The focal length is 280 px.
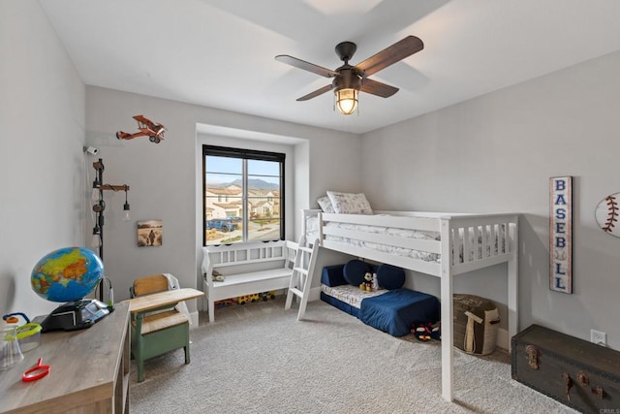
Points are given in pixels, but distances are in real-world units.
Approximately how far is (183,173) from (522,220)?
3.55m

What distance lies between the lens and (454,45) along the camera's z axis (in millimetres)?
2031

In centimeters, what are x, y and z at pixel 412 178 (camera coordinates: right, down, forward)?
(138, -38, 379)

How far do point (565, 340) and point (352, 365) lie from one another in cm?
172

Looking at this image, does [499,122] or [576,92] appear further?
[499,122]

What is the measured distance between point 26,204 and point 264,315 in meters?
2.67

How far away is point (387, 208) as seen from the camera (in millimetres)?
4145

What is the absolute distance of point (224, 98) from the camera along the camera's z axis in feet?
10.1

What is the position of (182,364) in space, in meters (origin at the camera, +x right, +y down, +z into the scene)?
(-1.13, 1.39, 2.48)

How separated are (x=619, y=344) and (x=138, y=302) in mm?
3827

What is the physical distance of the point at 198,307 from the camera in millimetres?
3547

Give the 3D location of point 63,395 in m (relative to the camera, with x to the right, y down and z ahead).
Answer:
(-0.74, 0.57, 0.84)

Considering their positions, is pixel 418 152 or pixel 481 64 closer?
pixel 481 64

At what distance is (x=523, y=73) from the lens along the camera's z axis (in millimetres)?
2479

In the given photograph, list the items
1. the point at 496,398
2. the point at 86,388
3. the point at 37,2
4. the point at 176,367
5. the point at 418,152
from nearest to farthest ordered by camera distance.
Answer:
the point at 86,388
the point at 37,2
the point at 496,398
the point at 176,367
the point at 418,152

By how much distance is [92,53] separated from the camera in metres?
2.17

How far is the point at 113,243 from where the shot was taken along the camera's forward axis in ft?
9.33

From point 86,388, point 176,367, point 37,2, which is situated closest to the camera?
point 86,388

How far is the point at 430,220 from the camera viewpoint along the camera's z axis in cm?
229

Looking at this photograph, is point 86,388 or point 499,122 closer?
point 86,388

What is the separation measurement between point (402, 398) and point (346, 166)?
3.20 m

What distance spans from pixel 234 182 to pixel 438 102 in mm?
2847

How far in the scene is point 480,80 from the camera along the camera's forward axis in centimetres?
262
